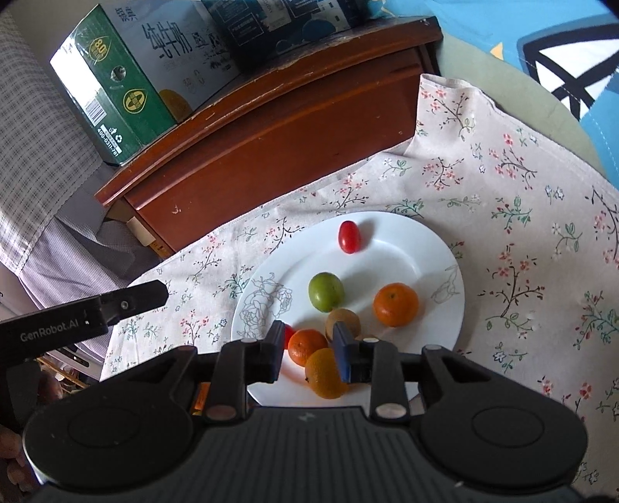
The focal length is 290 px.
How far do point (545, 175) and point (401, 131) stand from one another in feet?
0.65

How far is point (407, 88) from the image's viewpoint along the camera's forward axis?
10.94 inches

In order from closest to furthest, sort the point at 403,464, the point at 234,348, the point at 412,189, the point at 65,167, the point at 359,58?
the point at 403,464 < the point at 234,348 < the point at 359,58 < the point at 412,189 < the point at 65,167

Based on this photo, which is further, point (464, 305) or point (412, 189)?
point (412, 189)

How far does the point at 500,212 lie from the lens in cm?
21.5

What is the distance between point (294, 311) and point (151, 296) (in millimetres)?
129

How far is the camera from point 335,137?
32.2cm

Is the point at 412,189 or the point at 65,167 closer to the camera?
the point at 412,189

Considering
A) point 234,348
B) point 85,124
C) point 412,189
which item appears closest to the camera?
point 234,348

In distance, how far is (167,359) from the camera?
0.08 metres

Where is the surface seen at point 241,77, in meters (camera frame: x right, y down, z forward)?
(-0.100, -0.284, 0.375)

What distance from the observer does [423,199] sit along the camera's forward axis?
27.5cm

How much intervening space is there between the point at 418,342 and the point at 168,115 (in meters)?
0.33

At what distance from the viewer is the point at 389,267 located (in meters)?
0.24

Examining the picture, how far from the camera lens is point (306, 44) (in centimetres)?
39.6

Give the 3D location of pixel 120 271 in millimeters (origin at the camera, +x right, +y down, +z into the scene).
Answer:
(-409, 24, 542)

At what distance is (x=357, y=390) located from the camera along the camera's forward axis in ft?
0.59

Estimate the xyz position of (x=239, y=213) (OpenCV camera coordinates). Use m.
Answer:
(-0.092, -0.066, 0.390)

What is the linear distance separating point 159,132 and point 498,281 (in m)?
0.37

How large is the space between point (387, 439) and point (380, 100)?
0.33m

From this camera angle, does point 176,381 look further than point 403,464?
Yes

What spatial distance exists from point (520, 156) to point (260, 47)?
0.47 m

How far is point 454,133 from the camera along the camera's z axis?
0.874 feet
